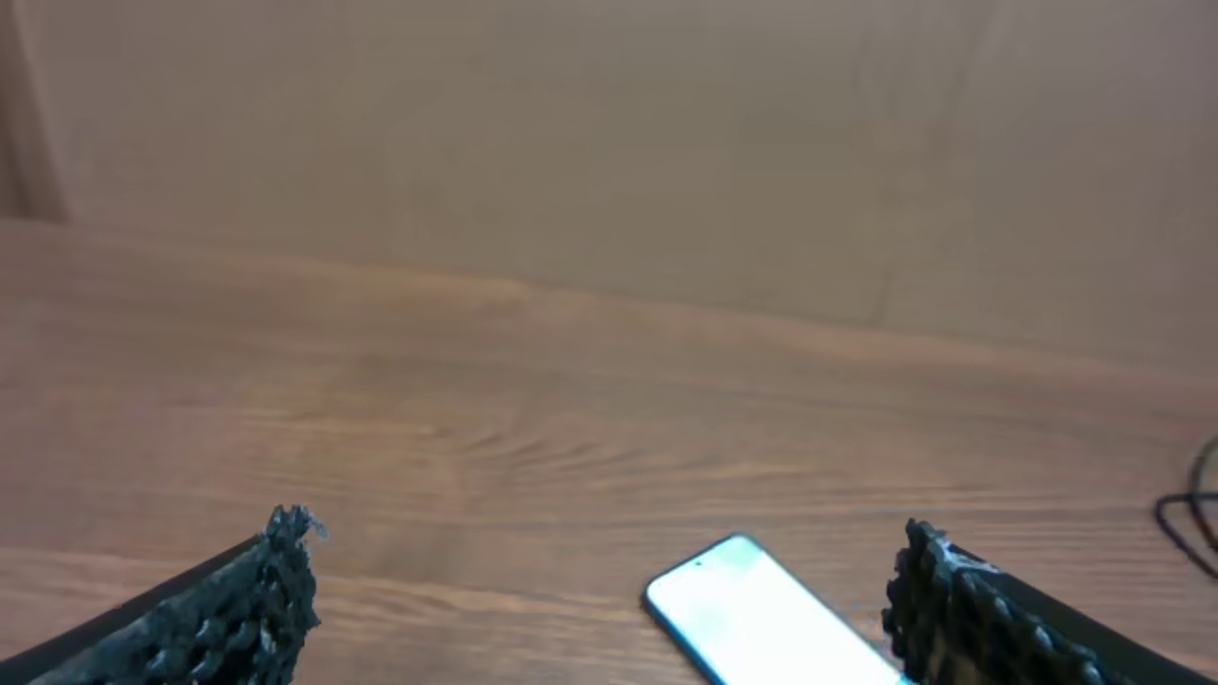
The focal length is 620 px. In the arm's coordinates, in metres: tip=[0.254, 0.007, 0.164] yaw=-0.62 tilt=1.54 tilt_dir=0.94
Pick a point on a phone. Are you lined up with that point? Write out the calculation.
Phone: at (758, 634)
Where the gripper would land, going straight down: below the image
Error right in the image ≈ 0.097 m
Error up in the image ≈ 0.121 m
Image right, in the arm's axes = (cos(yaw), sin(yaw)) = (cos(-0.62), sin(-0.62)) = (0.814, -0.581)
Image up, in the arm's axes = (-sin(yaw), cos(yaw)) = (0.581, 0.814)
Move = error right · image right + error up · image up = 0.097 · (0.814, -0.581) + 0.121 · (0.581, 0.814) = (0.149, 0.042) m
Target = tip + move = (0.254, 0.007) + (0.149, 0.042) = (0.403, 0.049) m
Length of the move = √(0.149² + 0.042²) = 0.155 m
Lined up (within 0.02 m)? 0.155 ≥ 0.02, so no
